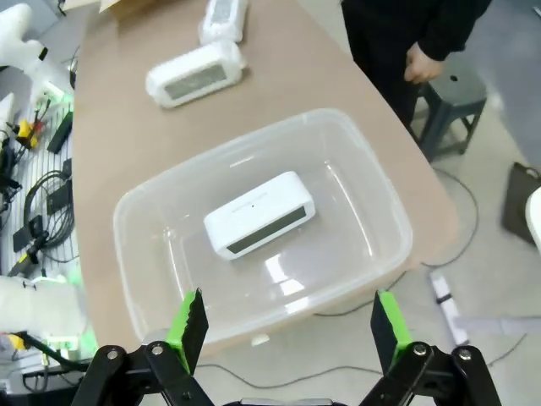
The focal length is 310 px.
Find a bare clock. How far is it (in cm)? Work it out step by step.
Location: (259, 214)
Opposite edges: (210, 242), (306, 190)
Span in the image = sqrt((306 - 210)**2 + (242 - 190)**2) = 109 px
Real span ~ 13.1 cm
Depth = focal length * real span / span in the image = 310 * 13.1 / 109 = 37.3 cm
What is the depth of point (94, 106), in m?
0.60
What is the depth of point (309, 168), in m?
0.44
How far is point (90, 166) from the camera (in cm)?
54.0
